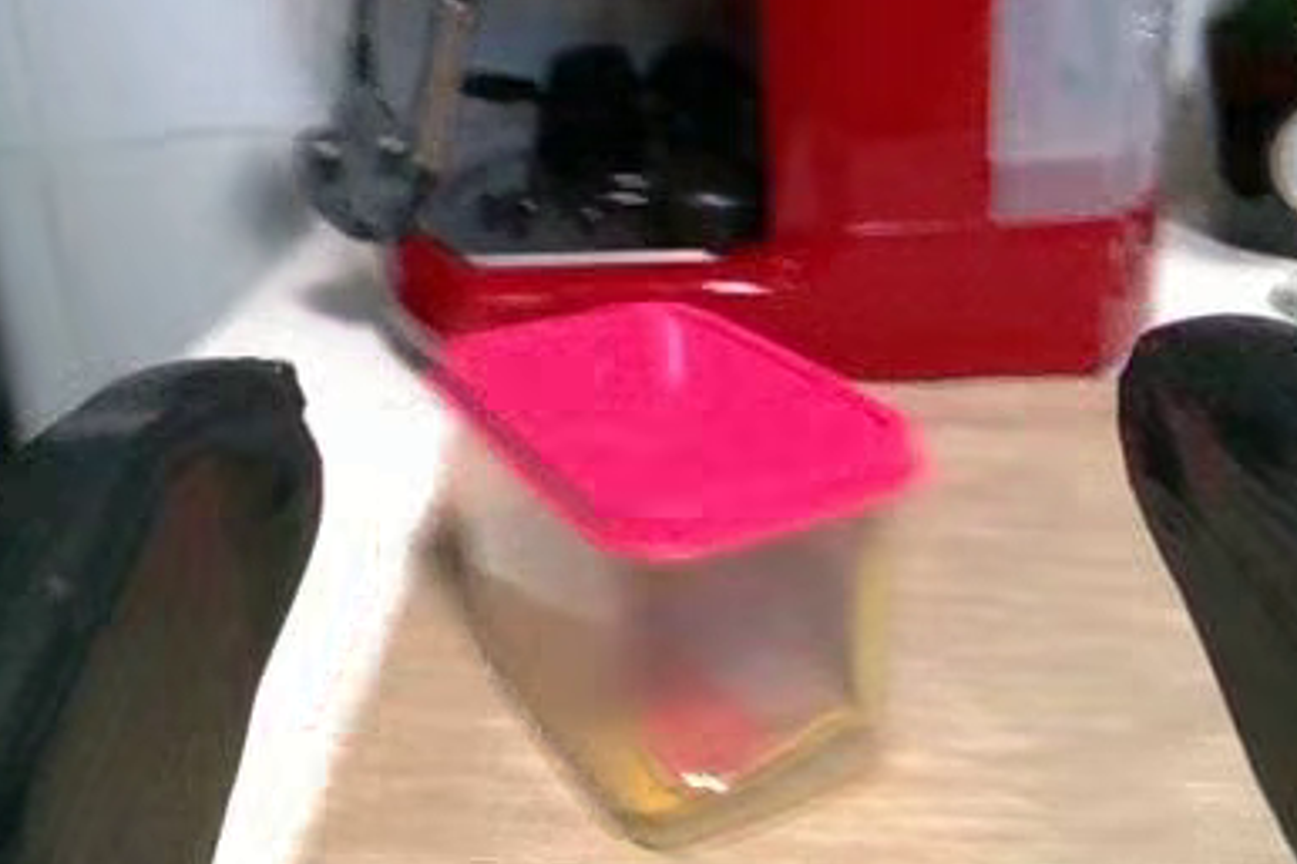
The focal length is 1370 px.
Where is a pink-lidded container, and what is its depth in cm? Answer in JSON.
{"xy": [673, 492], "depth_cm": 22.7}
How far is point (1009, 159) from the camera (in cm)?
41.5
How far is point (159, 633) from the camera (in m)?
0.072
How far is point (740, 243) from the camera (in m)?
0.441
